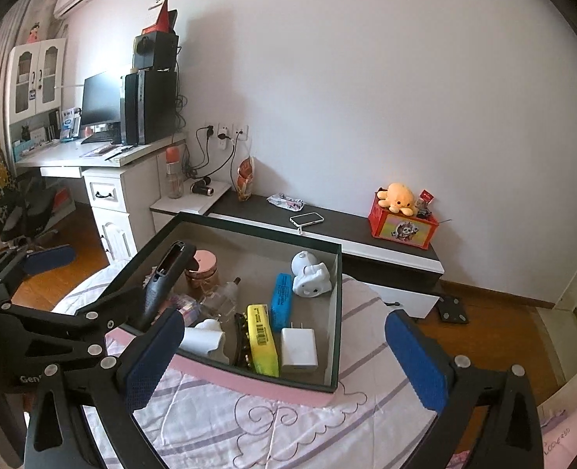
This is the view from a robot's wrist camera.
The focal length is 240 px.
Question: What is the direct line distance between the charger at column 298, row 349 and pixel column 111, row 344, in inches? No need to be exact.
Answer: about 9 in

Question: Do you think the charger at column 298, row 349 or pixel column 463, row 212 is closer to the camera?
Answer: the charger at column 298, row 349

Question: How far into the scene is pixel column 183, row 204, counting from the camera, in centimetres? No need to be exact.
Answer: about 107 cm

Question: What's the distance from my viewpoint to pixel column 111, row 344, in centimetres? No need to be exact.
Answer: about 21 cm

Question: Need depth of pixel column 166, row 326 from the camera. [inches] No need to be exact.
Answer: about 4 in

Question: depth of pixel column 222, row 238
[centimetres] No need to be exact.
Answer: about 39 cm

